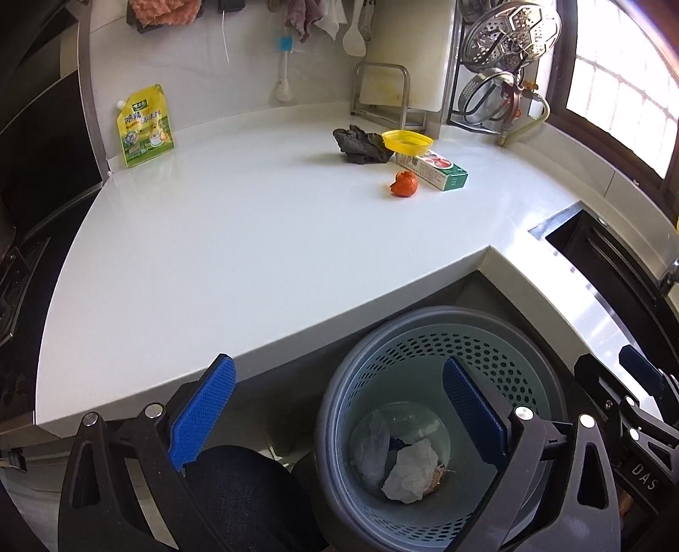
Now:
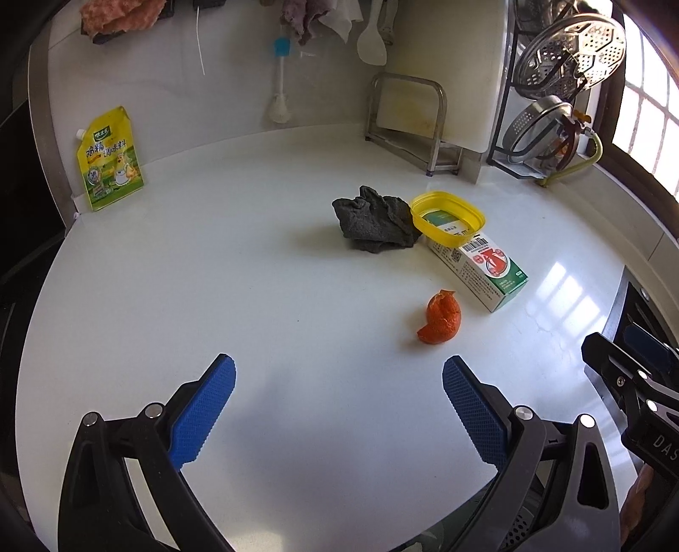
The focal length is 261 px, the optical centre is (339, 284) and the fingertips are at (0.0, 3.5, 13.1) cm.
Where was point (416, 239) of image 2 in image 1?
[389, 158]
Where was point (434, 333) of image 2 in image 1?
[401, 189]
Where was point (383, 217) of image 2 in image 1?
[365, 141]
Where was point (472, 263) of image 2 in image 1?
[425, 163]
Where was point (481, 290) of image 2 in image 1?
[432, 178]
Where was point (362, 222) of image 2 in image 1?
[352, 142]
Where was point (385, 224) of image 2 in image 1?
[367, 145]
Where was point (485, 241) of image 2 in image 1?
[435, 155]
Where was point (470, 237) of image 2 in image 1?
[424, 151]
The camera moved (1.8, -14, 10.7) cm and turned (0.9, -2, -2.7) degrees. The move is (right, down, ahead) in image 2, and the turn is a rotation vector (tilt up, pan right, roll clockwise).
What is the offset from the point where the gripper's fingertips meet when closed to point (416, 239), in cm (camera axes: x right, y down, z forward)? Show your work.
Match in image 1: (389, 158)
Lens distortion: too large to triangulate
Depth ≈ 26.3 cm
Right of the camera ≈ 8.1 cm
Down from the camera ≈ -4.7 cm
From the fingertips = (right, down, depth) − fingertips = (8.1, -4.7, 26.3) − (0.0, 3.5, 13.1) = (8.1, -8.2, 13.2) cm
Between the fingers? no
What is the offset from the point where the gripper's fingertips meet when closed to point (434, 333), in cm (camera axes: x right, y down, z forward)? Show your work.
Match in image 1: (401, 189)
Lens distortion: too large to triangulate
Depth ≈ 17.3 cm
Right of the camera ≈ 6.7 cm
Down from the camera ≈ 3.5 cm
From the fingertips = (right, down, depth) − fingertips = (6.7, 3.5, 17.3) − (0.0, 3.5, 13.1) = (6.7, 0.0, 4.2) cm
Between the fingers? no
